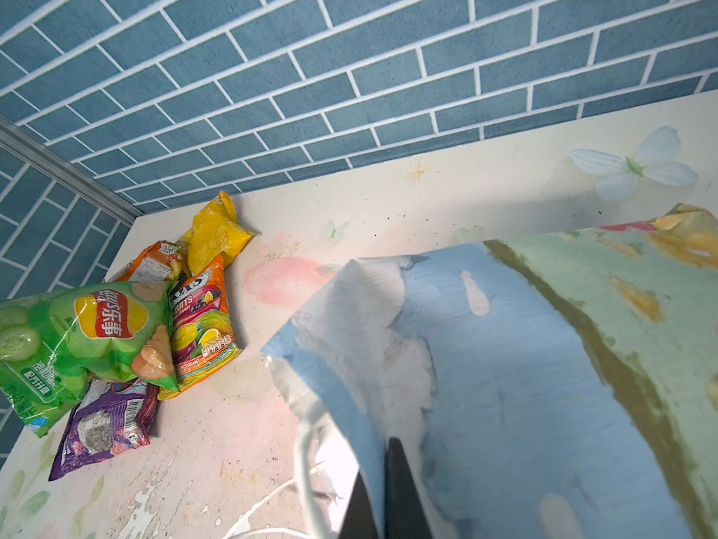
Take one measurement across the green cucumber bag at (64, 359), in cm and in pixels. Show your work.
Physical span ≈ 12.3 cm
Edges: (53, 292), (73, 406)
Span in pixels = √((73 − 53)² + (406 − 292)²) = 116 px
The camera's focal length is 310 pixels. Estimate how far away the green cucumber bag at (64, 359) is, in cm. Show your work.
Depth = focal length × physical span ÷ span in pixels = 310 × 12.3 ÷ 116 = 32.9 cm
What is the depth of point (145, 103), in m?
0.468
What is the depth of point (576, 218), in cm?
34.3
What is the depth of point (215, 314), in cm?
41.6
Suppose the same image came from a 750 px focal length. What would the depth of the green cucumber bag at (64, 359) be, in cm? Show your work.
Depth = focal length × physical span ÷ span in pixels = 750 × 12.3 ÷ 116 = 79.5 cm
